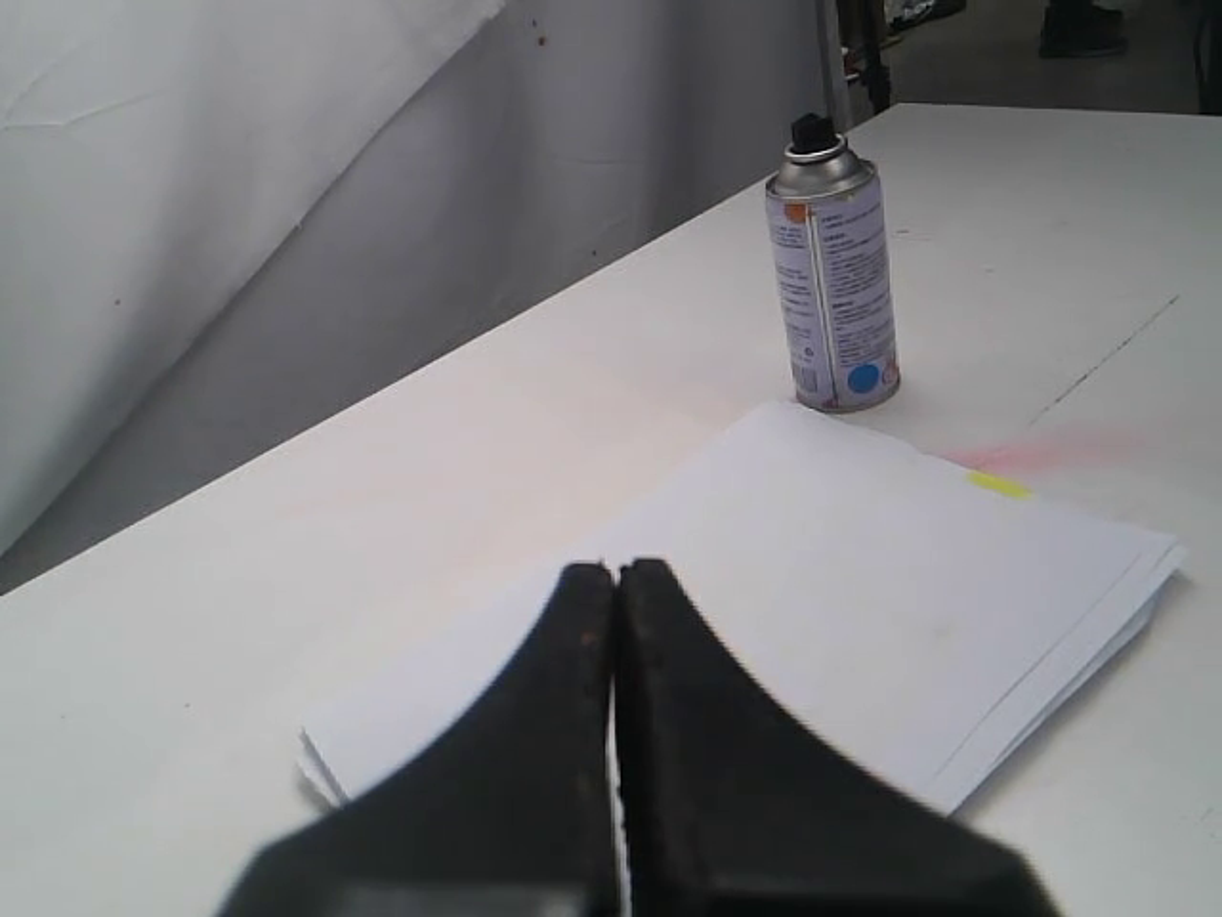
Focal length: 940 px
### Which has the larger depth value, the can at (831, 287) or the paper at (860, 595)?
The can

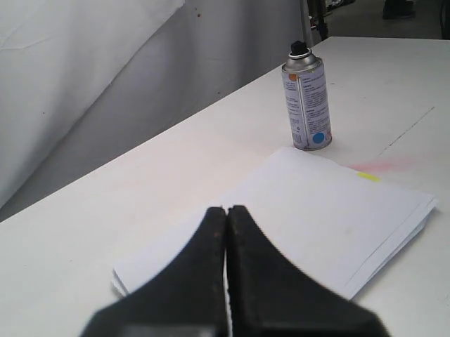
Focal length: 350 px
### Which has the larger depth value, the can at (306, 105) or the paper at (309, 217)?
The can

